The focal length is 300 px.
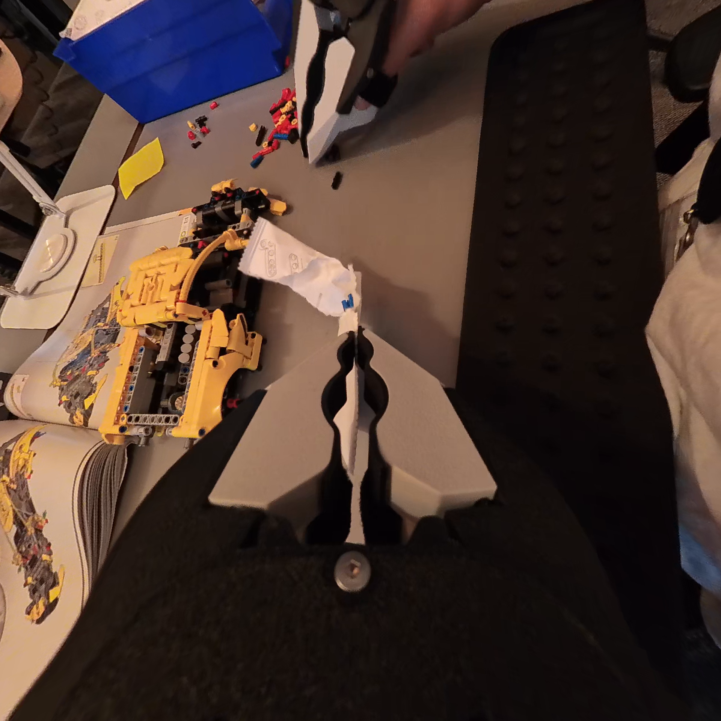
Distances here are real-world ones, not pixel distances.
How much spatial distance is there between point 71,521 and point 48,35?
3.73 metres

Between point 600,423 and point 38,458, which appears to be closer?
point 600,423

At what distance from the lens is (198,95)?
409 millimetres

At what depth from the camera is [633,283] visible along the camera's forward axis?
0.523ft

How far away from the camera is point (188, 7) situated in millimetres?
314

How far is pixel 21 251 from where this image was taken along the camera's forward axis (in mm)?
2013

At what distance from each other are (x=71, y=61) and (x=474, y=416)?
2.087 ft

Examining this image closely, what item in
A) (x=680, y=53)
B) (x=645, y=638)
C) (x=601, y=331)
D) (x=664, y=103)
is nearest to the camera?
(x=645, y=638)

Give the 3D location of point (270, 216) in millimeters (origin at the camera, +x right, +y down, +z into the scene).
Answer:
(-91, -146, 306)

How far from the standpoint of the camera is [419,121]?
27.2 centimetres

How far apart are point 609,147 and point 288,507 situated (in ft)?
0.86

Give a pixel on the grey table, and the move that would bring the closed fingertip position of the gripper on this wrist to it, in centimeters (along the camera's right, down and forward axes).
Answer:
(390, 218), offset (2.5, -10.4, 10.1)

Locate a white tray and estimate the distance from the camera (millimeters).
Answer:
(50, 253), 431 millimeters

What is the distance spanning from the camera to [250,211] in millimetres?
286

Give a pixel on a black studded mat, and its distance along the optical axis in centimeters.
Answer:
(566, 234), 17.9 centimeters

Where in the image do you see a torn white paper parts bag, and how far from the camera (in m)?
(296,269), 0.206 m

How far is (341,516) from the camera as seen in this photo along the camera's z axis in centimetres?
19.8

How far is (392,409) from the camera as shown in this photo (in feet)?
0.29

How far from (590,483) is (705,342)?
7.6 centimetres

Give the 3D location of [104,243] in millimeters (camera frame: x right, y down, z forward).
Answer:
(-342, -156, 404)

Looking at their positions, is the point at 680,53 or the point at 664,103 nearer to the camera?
the point at 680,53
